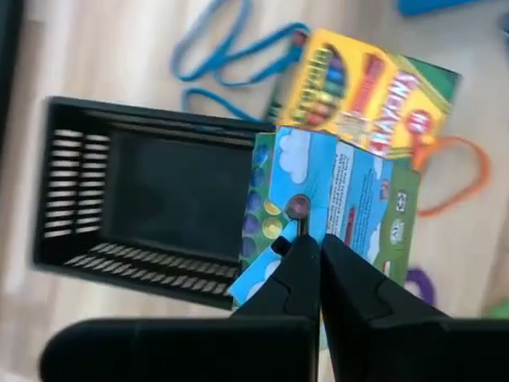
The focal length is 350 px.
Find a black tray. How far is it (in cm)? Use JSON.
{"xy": [140, 205], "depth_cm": 26.6}
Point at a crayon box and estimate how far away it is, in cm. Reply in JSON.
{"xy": [371, 98], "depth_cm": 21.5}
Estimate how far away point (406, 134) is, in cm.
21.2
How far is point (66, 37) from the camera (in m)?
0.271
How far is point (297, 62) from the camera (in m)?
0.243
